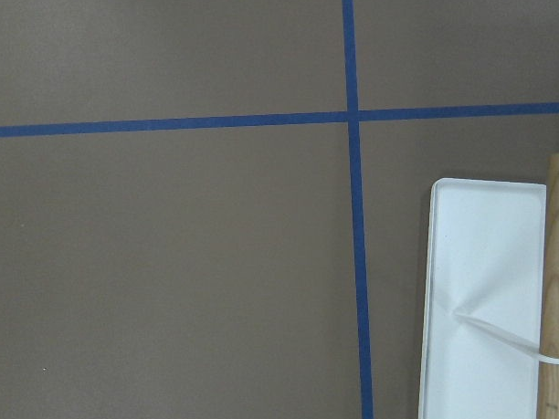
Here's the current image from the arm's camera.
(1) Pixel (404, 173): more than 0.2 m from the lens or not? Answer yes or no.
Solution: Yes
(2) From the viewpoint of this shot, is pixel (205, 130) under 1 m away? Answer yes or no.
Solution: Yes
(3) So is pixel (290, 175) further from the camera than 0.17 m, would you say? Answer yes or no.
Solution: Yes
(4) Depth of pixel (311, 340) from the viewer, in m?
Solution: It's roughly 0.377 m from the lens.
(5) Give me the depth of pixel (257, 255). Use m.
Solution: It's roughly 0.383 m from the lens.
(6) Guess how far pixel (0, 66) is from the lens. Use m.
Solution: It's about 0.400 m away.
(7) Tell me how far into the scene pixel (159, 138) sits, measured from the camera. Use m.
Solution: The depth is 0.392 m.
